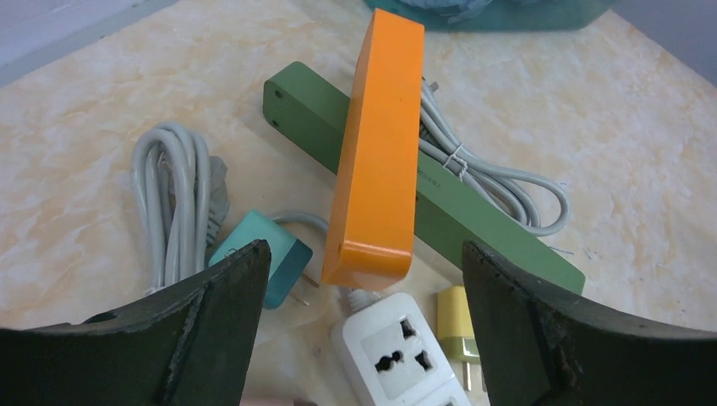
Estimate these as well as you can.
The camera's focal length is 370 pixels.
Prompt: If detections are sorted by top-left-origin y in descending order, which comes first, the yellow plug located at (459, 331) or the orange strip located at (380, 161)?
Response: The yellow plug

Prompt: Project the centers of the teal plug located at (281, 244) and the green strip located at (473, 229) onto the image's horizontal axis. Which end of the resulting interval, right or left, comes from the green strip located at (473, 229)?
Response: Right

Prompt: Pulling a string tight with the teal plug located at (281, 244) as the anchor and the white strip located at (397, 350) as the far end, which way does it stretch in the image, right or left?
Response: Right

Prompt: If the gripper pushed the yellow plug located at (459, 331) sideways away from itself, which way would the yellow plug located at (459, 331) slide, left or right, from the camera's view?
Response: Right

